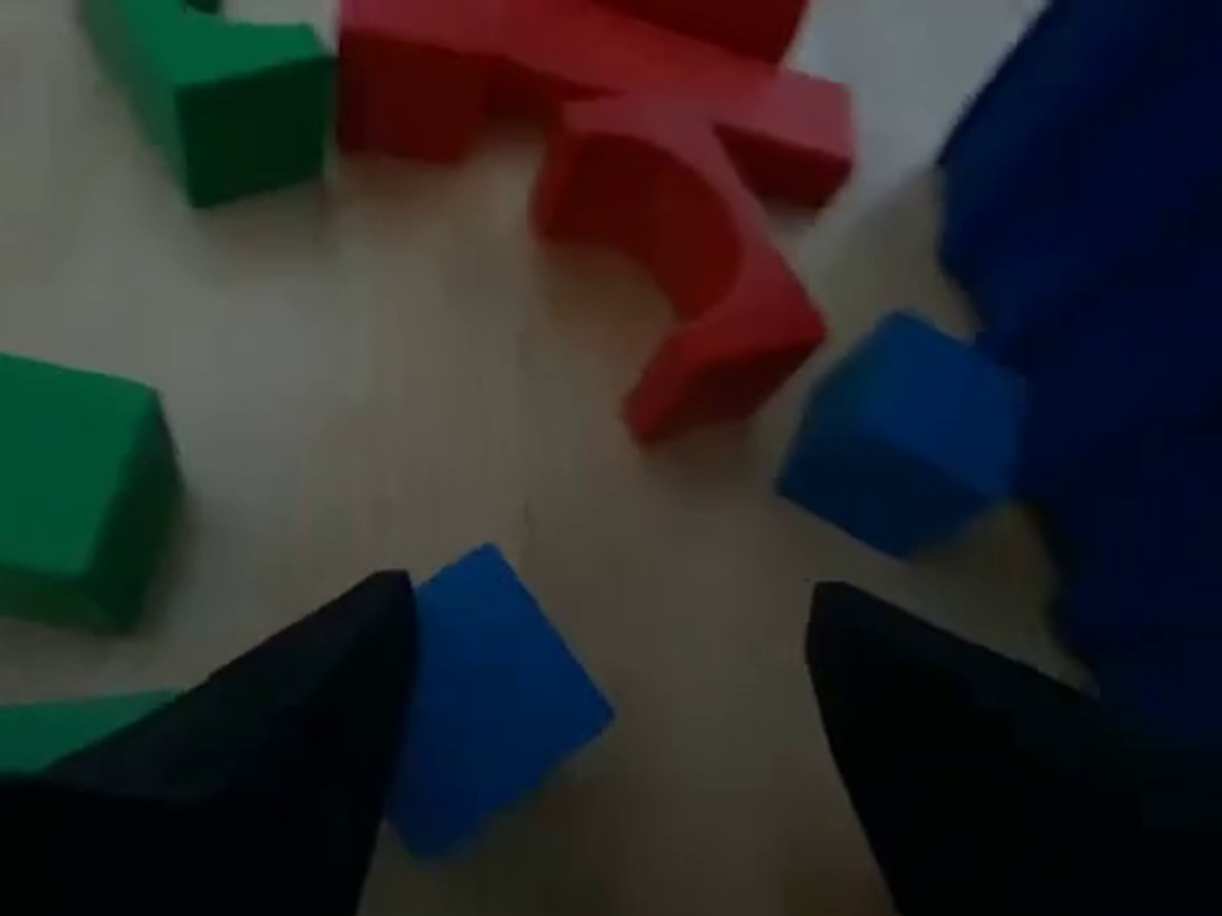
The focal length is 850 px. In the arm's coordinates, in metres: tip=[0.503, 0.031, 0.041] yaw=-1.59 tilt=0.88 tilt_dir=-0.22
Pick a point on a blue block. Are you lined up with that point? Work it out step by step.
Blue block: pixel (496, 699)
Going straight down, the gripper lands at: (533, 686)
Offset right in the picture ≈ -0.013 m
Offset up in the picture ≈ -0.010 m
Picture right, in the arm's axes = (cos(yaw), sin(yaw)) = (cos(-1.59), sin(-1.59)) = (-0.019, -1.000)
Picture up, in the arm's axes = (-sin(yaw), cos(yaw)) = (1.000, -0.019)
Move = offset right × picture right + offset up × picture up = -0.013 × (-0.019, -1.000) + (-0.010) × (1.000, -0.019) = (-0.010, 0.013) m
Goal = tip + move = (0.503, 0.031) + (-0.010, 0.013) = (0.493, 0.044) m
Distance to move = √((-0.010)² + 0.013²) = 0.016 m
Lined up (within 0.02 m)? 0.016 < 0.02, so yes
